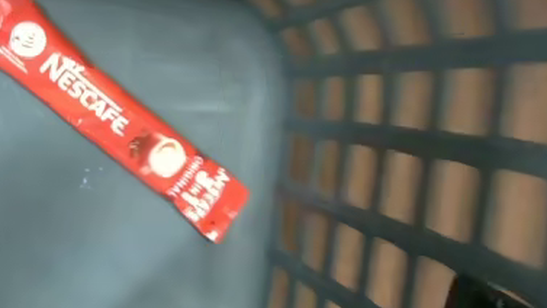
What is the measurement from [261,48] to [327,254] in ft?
0.353

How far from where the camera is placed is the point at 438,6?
0.529 ft

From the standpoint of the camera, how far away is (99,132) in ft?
0.701

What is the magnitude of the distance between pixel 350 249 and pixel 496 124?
8.0cm

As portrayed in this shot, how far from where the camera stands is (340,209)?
0.212 meters

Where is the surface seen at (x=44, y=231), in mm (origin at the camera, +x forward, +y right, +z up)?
(214, -110, -37)

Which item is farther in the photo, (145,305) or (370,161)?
(145,305)

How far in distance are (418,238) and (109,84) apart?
14.5 cm

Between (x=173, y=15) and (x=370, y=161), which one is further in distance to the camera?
(x=173, y=15)

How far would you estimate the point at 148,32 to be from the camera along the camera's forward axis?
22.3cm

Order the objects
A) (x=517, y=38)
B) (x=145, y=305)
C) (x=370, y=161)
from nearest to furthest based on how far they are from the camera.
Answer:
1. (x=517, y=38)
2. (x=370, y=161)
3. (x=145, y=305)

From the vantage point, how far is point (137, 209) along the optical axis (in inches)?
9.17

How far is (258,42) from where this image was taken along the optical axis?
0.244 meters

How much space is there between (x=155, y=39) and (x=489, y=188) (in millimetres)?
157

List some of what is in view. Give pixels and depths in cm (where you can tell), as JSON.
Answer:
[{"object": "red Nescafe stick", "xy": [105, 111], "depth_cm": 21.1}, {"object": "dark mesh basket wall", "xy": [441, 148]}]

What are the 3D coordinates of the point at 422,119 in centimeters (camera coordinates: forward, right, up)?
(17.5, 5.2, 1.2)

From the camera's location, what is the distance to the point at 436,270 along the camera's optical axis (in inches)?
6.62

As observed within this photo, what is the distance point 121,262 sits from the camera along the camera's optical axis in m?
0.233
